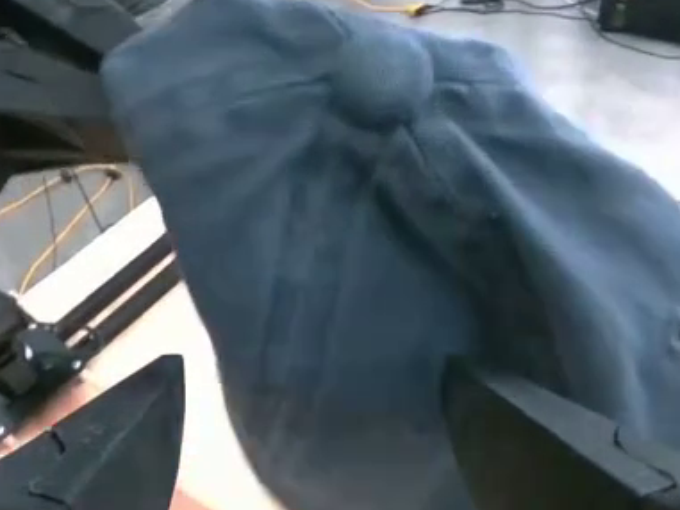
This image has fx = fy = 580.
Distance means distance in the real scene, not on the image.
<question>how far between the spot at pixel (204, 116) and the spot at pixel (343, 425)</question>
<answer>0.070 m</answer>
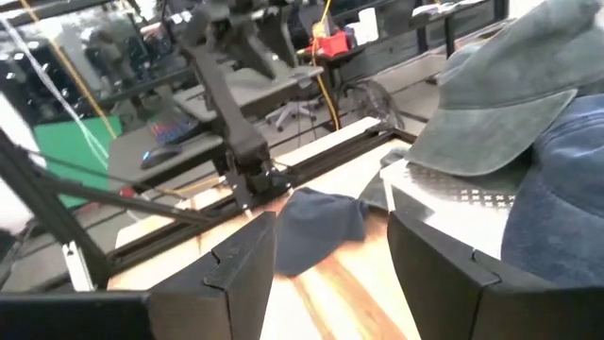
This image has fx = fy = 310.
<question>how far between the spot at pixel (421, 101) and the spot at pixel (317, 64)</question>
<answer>1.254 m</answer>
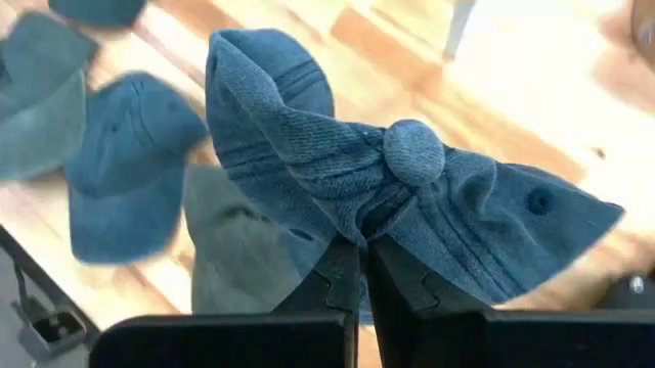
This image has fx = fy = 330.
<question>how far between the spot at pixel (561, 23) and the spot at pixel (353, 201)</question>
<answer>0.340 m</answer>
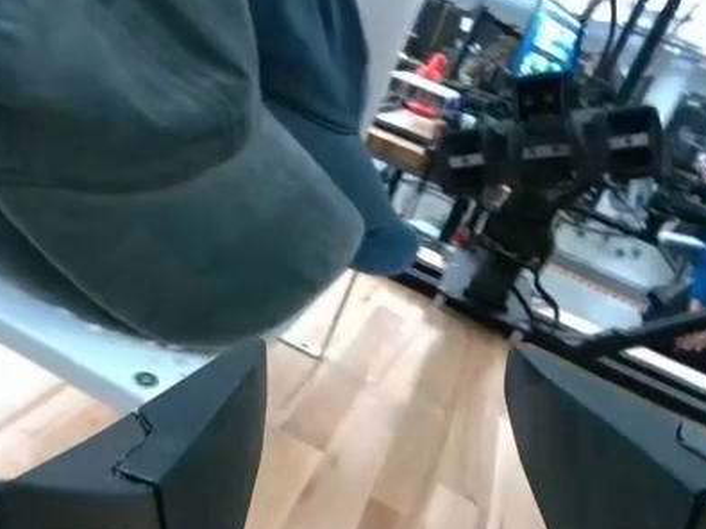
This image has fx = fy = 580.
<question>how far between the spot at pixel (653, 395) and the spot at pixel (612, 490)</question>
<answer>0.789 m</answer>
